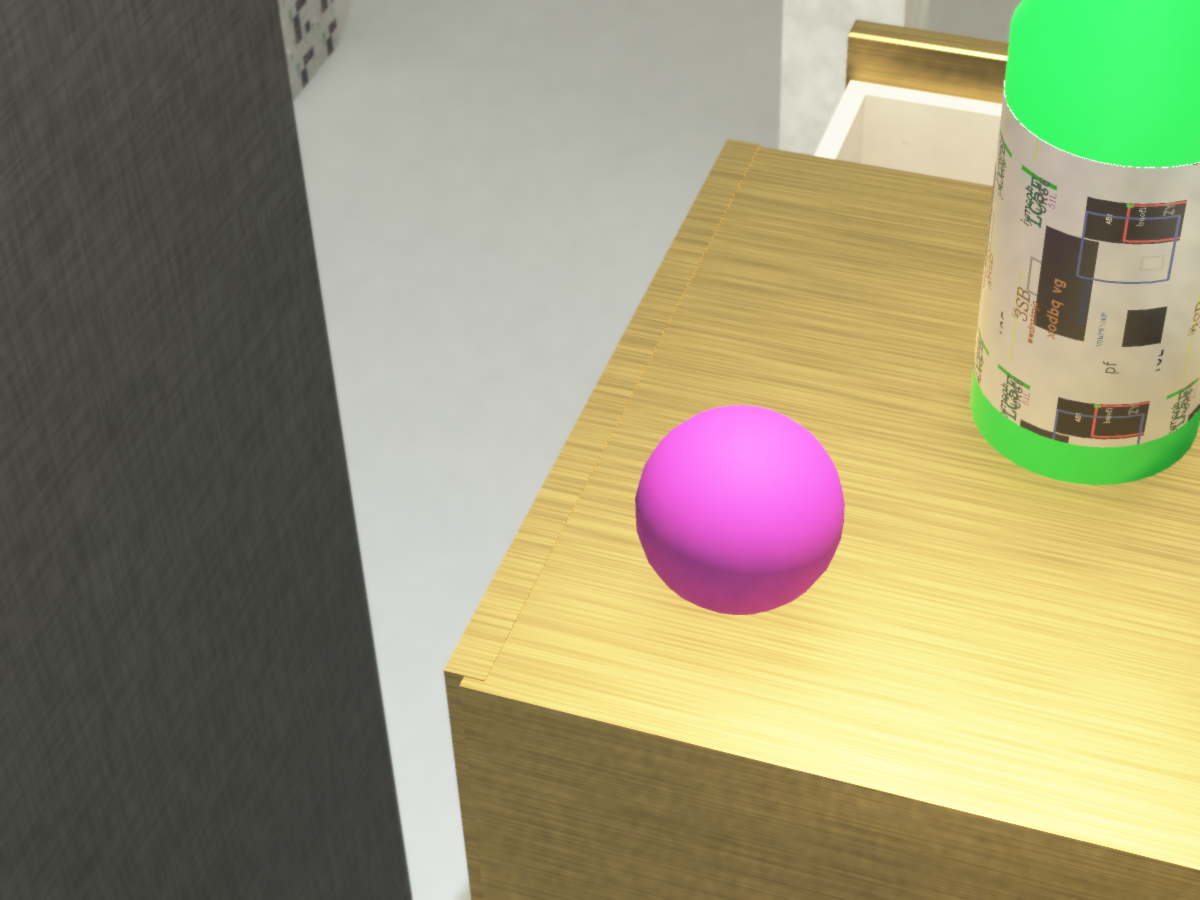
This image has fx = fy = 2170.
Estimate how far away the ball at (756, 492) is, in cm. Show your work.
True span ≈ 5.6 cm
Opposite edges: (665, 583), (813, 436)
Span in the image = √((813 − 665)² + (583 − 436)²) = 209 px
Depth = focal length × true span / span in the image = 2170 × 5.6 / 209 = 58.1 cm
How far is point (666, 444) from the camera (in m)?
0.58
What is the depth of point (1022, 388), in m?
0.62
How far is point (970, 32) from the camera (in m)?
3.15
